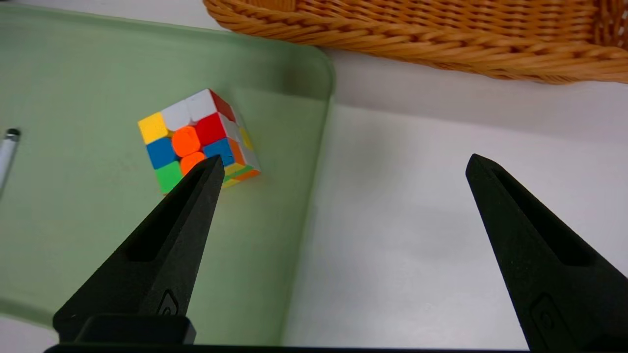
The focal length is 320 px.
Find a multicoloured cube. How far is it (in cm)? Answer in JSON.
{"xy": [193, 131], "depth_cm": 20.9}
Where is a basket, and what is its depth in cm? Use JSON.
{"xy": [583, 32], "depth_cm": 22.9}
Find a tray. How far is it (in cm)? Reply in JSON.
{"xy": [96, 69], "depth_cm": 28.8}
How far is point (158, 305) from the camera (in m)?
0.070
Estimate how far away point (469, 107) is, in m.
0.248
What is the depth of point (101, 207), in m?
0.274
